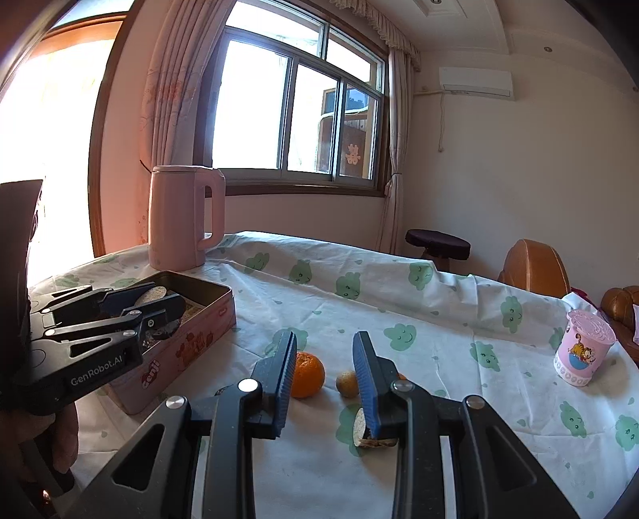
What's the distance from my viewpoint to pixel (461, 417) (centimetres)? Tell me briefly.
Pixel (461, 417) sits 6.1 cm from the camera.
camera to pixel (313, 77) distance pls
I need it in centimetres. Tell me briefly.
Pixel (313, 77) sits 141.4 cm from the camera.
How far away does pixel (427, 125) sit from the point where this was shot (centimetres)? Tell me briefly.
The camera is separated from pixel (427, 125) by 208.0 cm.
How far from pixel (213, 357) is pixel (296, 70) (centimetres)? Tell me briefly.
A string stretched from pixel (296, 70) to pixel (213, 357) would measure 180.9 cm.
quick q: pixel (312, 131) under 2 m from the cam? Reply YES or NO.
YES.
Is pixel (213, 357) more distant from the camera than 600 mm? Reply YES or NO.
NO.
